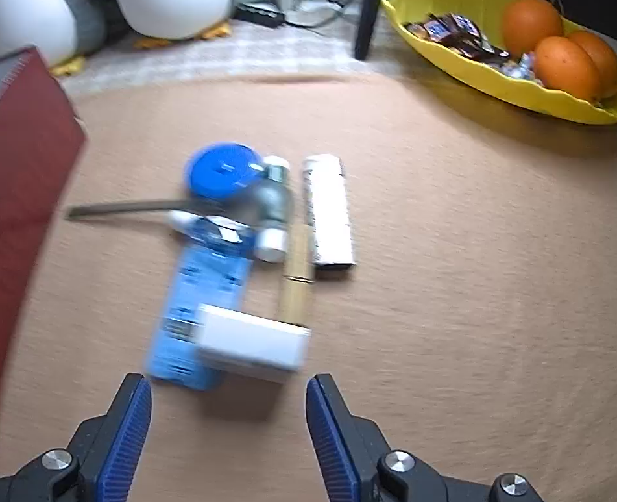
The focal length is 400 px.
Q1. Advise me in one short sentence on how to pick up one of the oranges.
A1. Grip it gently around its sides so it doesn't get bruised or slip.

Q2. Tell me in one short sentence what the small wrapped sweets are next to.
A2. The wrapped sweets are next to the oranges.

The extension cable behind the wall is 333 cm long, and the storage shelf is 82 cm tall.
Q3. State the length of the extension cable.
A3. 333 cm

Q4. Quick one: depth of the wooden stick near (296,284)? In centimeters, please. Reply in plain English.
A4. In camera coordinates, the wooden stick near (296,284) has a depth of 21.0 cm.

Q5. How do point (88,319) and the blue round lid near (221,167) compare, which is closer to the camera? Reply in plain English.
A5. Comparing point (88,319) and the blue round lid near (221,167), the smaller distance from the camera belongs to point (88,319).

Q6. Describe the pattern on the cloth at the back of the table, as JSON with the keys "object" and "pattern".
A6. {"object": "cloth", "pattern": "checked"}

